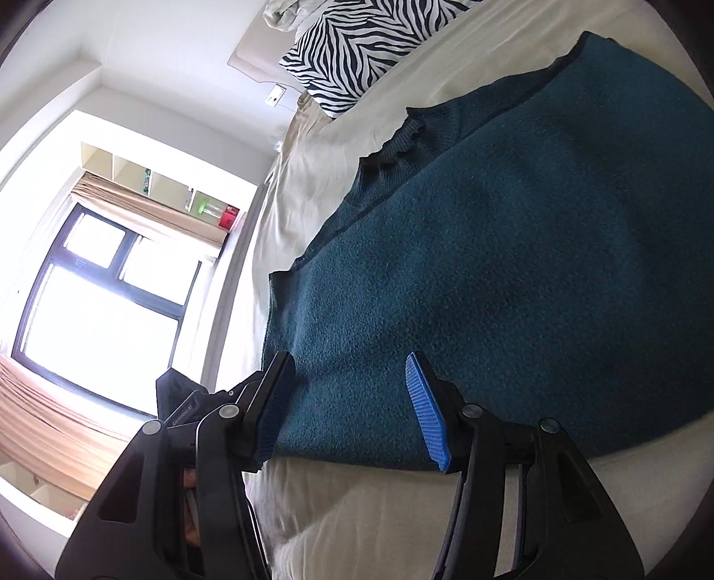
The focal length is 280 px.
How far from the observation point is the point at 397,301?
7.49 inches

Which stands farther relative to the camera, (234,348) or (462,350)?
(234,348)

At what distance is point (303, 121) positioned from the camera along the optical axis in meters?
1.050

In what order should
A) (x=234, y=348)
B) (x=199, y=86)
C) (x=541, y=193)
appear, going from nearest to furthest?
1. (x=541, y=193)
2. (x=234, y=348)
3. (x=199, y=86)

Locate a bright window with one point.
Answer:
(98, 312)

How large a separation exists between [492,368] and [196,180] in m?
2.315

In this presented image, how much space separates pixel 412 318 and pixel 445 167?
0.394ft

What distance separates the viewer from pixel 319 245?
1.137 ft

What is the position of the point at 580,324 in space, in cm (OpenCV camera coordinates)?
(10.7, 1.8, 9.2)

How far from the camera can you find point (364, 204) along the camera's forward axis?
1.000 ft

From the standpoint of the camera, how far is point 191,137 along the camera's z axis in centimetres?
167.1

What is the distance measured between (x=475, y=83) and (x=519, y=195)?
18.7cm

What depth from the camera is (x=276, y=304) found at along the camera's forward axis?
0.355 m

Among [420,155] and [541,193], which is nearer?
[541,193]

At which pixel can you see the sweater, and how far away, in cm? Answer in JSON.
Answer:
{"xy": [513, 268], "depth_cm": 12.9}

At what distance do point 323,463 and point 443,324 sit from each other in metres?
0.160

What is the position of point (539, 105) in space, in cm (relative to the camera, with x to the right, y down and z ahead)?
(14.0, -13.2, 13.2)

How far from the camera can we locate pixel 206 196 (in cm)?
212.8

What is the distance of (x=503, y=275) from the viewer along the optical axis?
133 millimetres
